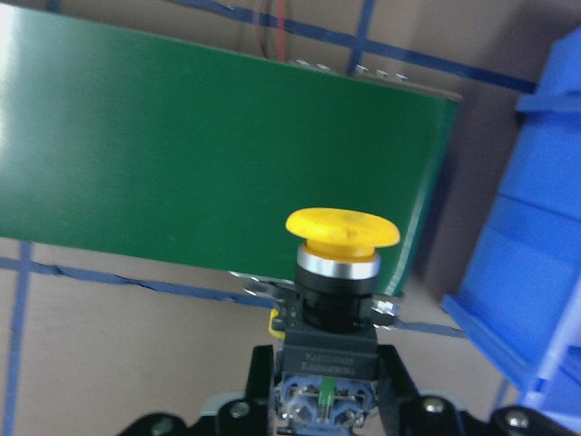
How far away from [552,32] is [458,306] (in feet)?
0.819

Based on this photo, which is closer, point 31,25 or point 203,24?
point 31,25

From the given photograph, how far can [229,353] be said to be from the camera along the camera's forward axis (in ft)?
1.346

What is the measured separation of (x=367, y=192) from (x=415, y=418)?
8.41 inches

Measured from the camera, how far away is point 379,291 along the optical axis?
32.6 cm

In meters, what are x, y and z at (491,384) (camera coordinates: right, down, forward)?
(0.209, 0.175, 0.442)

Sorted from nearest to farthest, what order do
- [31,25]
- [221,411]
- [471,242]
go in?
[221,411]
[31,25]
[471,242]

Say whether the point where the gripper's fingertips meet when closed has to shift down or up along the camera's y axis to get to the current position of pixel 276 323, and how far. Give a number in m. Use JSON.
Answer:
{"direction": "up", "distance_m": 0.019}

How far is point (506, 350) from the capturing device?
0.974 feet

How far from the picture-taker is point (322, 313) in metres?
0.147

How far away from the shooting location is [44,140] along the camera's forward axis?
278 mm

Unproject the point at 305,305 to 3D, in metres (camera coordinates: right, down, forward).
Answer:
(0.005, 0.031, 0.151)

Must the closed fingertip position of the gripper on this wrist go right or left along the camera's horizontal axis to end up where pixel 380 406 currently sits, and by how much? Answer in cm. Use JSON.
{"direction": "right", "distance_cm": 1.8}

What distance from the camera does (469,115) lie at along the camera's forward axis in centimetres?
36.8

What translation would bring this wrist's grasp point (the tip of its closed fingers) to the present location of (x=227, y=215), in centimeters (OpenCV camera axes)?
(-5.8, -5.9, 14.3)

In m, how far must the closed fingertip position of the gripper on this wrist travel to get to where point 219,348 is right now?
0.270

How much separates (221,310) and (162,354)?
0.235 ft

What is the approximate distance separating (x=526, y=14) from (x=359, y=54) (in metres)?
0.147

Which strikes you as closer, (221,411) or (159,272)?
(221,411)

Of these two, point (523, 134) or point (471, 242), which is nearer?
point (523, 134)

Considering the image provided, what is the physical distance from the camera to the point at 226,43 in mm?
340

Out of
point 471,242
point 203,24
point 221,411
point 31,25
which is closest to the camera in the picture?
point 221,411

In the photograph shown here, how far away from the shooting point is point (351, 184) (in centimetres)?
30.6

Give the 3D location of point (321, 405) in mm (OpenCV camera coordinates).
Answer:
(10, 65, 147)

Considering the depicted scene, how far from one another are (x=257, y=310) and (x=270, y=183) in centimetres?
15.2

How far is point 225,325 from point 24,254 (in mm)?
187

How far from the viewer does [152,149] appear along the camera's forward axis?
0.944 ft
